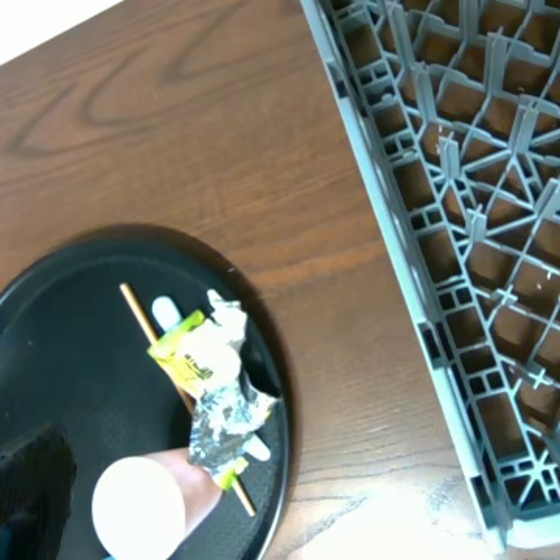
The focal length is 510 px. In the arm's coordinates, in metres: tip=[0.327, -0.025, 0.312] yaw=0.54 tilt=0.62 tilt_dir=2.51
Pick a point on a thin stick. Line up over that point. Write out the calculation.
Thin stick: pixel (125, 287)
Where the gripper would land: (429, 382)
Gap right in the picture: about -0.288 m
Gap up in the picture: about 0.075 m
Picture right, in the arm's axes = (cos(yaw), sin(yaw)) = (cos(0.54), sin(0.54)) = (0.858, 0.514)
Picture up, in the arm's axes = (-sin(yaw), cos(yaw)) = (-0.514, 0.858)
Move = gap right * picture right + gap up * picture up = -0.288 * (0.858, 0.514) + 0.075 * (-0.514, 0.858) = (-0.286, -0.084) m
Target = tip + move = (0.327, -0.025) + (-0.286, -0.084) = (0.041, -0.109) m
Length of the move = sqrt((-0.286)^2 + (-0.084)^2) = 0.298 m
Lined up to begin with (within 0.02 m)? 0.298 >= 0.02, so no
